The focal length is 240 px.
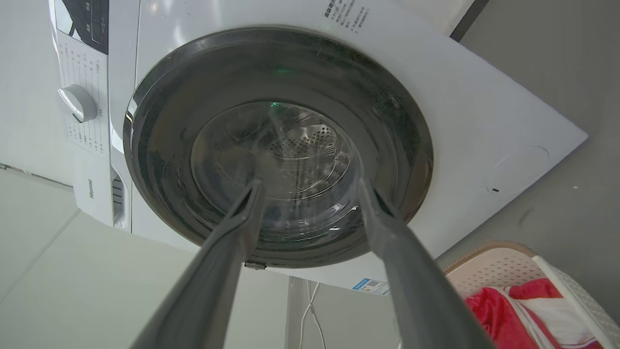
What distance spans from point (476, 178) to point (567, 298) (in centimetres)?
21.9

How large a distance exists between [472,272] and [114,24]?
2.188 feet

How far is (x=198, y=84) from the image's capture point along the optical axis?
0.999 feet

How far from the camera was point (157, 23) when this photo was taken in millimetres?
303

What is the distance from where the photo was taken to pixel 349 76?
28.9 cm

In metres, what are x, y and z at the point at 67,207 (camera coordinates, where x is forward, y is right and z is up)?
(1.129, -1.182, -0.177)

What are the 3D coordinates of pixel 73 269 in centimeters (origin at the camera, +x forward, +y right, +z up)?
(100.9, -103.6, -43.2)

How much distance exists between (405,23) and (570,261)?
47.2cm

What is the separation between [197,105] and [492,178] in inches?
20.56

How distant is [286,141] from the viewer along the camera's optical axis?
43.5 cm

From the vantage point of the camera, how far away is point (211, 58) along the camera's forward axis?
0.282 meters

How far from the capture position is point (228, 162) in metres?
0.447

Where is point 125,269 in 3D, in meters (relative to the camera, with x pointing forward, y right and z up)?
(1.079, -0.845, -0.452)

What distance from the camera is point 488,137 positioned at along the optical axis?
0.391m

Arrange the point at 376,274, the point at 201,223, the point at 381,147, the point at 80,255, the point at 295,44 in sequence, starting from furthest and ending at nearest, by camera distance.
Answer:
1. the point at 80,255
2. the point at 376,274
3. the point at 201,223
4. the point at 381,147
5. the point at 295,44

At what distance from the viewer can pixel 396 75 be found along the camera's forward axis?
12.87 inches

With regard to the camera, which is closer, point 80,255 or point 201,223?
point 201,223

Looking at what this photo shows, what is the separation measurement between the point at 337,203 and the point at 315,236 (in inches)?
3.60

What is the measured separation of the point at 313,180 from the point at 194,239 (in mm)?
272

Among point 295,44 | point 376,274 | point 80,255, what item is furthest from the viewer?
point 80,255

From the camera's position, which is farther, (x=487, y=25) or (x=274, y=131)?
(x=487, y=25)

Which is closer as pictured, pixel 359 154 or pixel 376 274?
pixel 359 154

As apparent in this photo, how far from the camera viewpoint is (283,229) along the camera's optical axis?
1.745 ft
